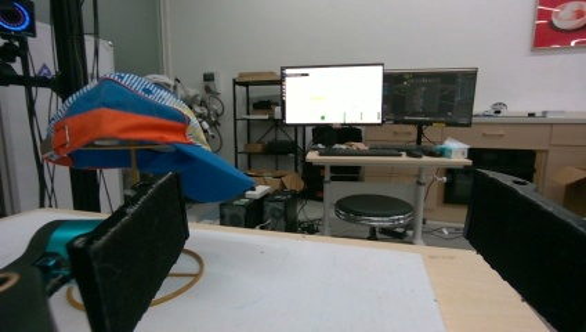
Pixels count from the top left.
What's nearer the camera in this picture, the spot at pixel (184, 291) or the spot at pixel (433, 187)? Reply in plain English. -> The spot at pixel (184, 291).
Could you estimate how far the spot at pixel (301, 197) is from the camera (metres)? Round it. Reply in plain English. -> That's 3.0 m.
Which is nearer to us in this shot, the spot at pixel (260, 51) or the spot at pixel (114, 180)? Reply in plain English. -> The closer one is the spot at pixel (114, 180).
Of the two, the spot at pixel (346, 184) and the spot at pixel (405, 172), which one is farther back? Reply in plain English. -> Looks like the spot at pixel (405, 172).
